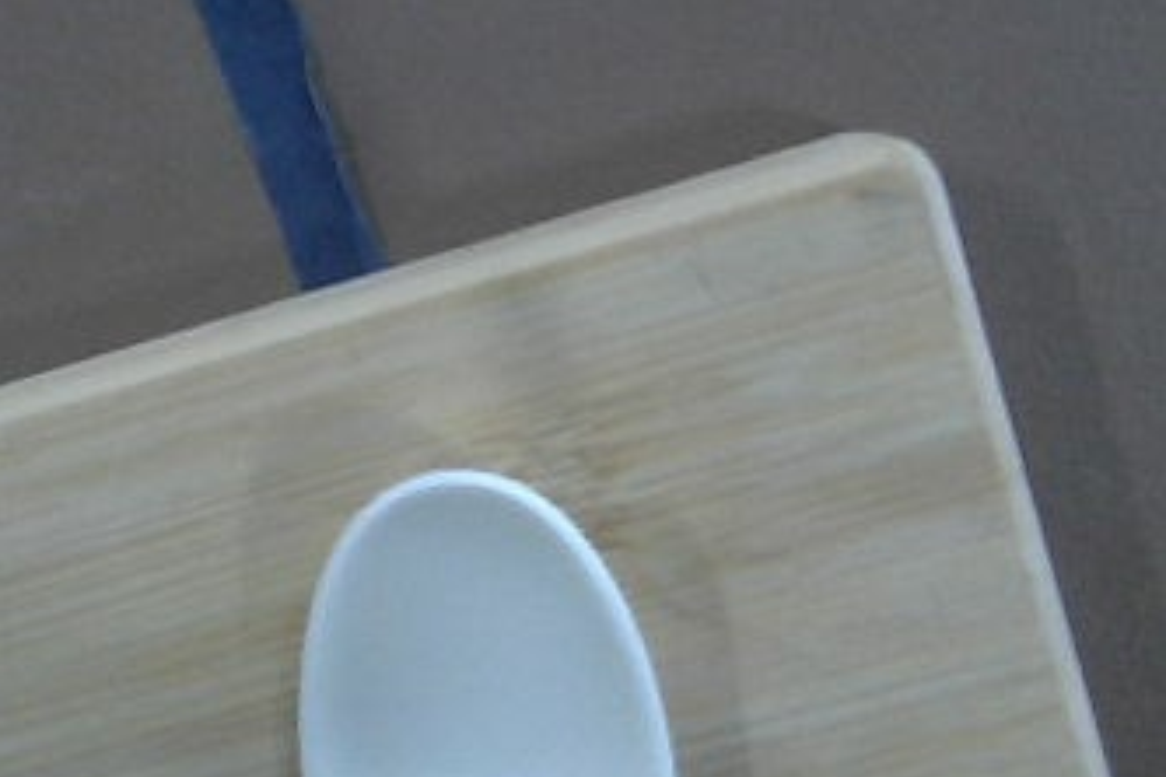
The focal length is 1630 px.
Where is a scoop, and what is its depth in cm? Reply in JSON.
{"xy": [477, 708], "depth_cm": 14.7}
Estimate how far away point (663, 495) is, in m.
0.153
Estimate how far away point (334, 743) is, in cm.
14.8
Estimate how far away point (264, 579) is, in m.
0.155
